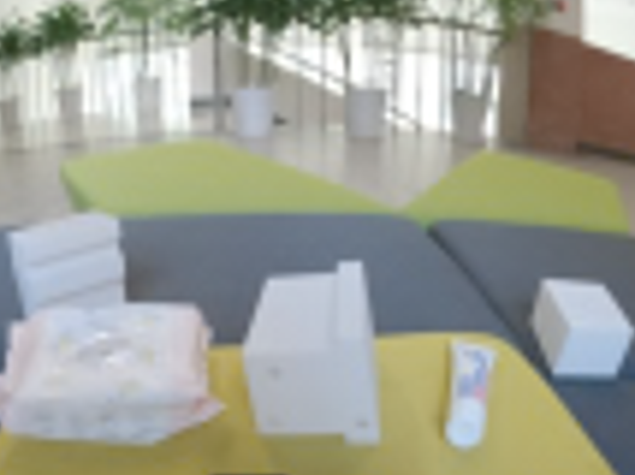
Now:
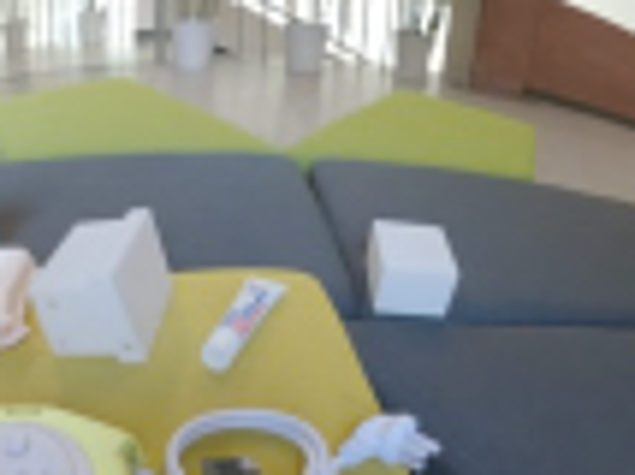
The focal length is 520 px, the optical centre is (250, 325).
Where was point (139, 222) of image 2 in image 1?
[354, 277]
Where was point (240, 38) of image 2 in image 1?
[299, 105]
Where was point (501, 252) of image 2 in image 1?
out of view
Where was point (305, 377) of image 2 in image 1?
[546, 447]
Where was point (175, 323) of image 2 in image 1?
[393, 395]
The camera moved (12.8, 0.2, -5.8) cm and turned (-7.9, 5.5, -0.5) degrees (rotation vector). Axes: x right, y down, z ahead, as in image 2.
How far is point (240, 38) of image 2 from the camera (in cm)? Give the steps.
In image 1: (299, 105)
Lens distortion: too large to triangulate
Depth ~ 434.8 cm
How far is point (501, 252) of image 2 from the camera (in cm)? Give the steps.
In image 1: out of view, so can't triangulate
Depth ~ 64.7 cm
